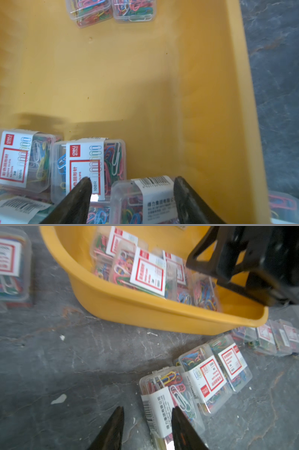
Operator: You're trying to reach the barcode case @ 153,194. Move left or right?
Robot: Right, no doubt.
